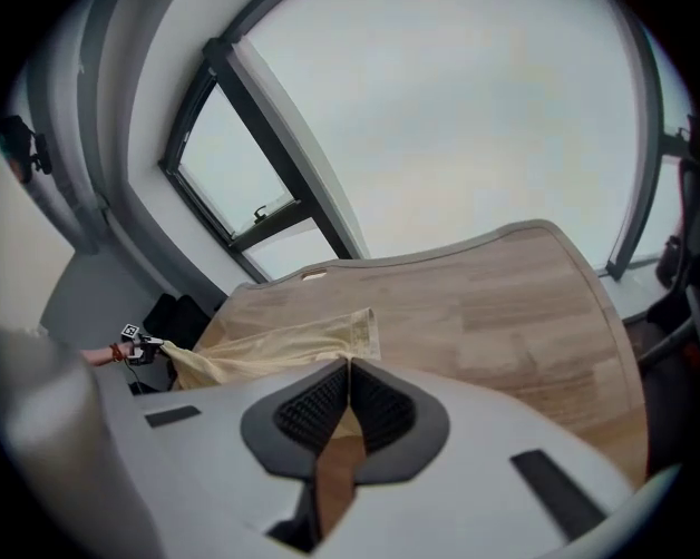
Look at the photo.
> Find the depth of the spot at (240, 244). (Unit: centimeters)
Roughly 111.3 cm.
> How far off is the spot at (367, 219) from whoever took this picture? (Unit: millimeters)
The depth is 777 mm.
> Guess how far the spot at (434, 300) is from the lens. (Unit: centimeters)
28.9 cm, roughly.
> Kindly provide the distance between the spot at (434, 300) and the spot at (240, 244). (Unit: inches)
I get 51.7 in.
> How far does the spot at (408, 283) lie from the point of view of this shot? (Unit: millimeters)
Looks like 345 mm.
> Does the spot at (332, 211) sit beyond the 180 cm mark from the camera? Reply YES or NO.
NO.
